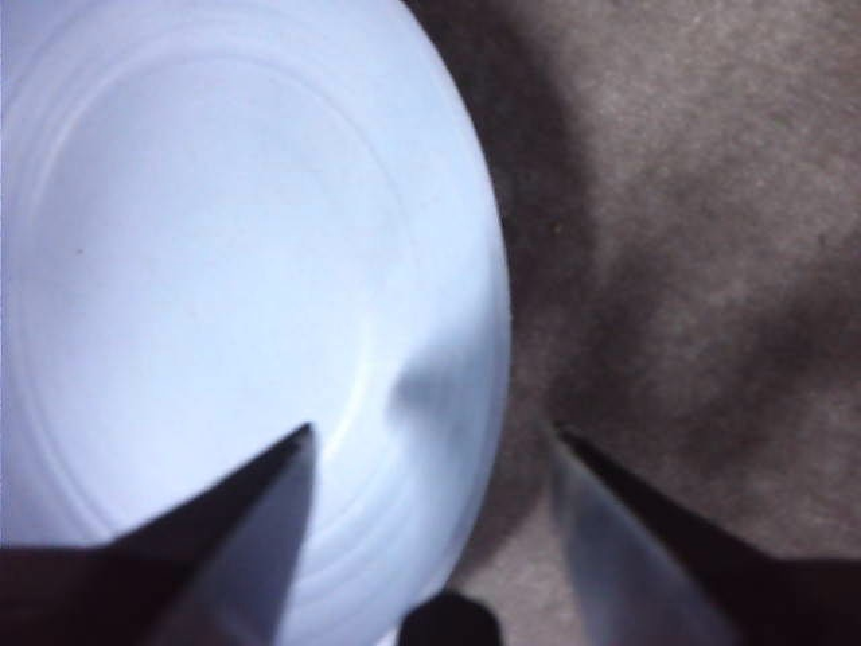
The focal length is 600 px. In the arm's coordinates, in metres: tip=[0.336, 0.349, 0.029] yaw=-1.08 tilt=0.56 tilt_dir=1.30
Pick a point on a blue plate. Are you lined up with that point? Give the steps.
Blue plate: at (215, 269)
Spot straight below the gripper: (440, 438)
Offset right in the image ≈ -0.069 m
Offset up in the image ≈ 0.039 m
Image right, in the arm's axes = (cos(yaw), sin(yaw)) = (cos(-1.08), sin(-1.08)) = (0.471, -0.882)
Image up, in the arm's axes = (-sin(yaw), cos(yaw)) = (0.882, 0.471)
Move = offset right * image right + offset up * image up = -0.069 * (0.471, -0.882) + 0.039 * (0.882, 0.471) = (0.002, 0.079) m
New position = tip + move = (0.336, 0.349) + (0.002, 0.079) = (0.338, 0.428) m
Distance to move = sqrt(0.002^2 + 0.079^2) = 0.079 m
Lined up (within 0.02 m)? 0.079 >= 0.02, so no
